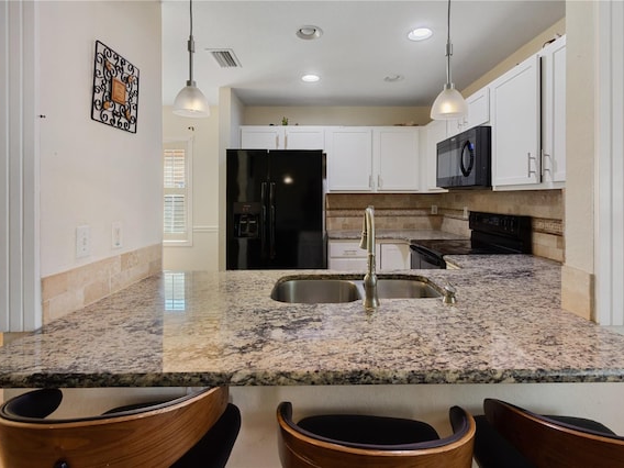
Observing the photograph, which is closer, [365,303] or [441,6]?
[365,303]

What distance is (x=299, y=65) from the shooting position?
3369 millimetres

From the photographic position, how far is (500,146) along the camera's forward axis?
97.5 inches

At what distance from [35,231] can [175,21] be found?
2037 mm

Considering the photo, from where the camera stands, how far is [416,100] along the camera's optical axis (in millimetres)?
4414

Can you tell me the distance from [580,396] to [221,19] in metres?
2.79

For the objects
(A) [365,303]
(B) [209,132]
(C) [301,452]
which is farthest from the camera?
(B) [209,132]

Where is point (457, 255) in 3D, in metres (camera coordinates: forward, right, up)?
(2.56, 0.99, -0.15)

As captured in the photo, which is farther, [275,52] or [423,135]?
[423,135]

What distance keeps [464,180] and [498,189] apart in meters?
0.37

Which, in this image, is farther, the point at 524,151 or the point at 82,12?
the point at 524,151

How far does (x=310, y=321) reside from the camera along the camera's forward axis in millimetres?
1127

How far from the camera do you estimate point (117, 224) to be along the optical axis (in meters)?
1.60

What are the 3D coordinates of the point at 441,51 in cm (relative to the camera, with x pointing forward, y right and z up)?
(299, 102, 145)

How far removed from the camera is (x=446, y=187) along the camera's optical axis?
132 inches

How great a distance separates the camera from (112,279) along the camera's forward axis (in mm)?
1542

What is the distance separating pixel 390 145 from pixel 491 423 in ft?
12.3

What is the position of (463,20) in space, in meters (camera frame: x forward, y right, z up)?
(2.49, 1.00, 1.41)

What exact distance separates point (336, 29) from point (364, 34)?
0.70ft

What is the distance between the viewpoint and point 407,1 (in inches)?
90.2

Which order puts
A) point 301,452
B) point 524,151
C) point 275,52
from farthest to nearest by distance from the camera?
1. point 275,52
2. point 524,151
3. point 301,452

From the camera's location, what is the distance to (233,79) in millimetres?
3760

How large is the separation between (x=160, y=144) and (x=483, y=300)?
1.77 meters
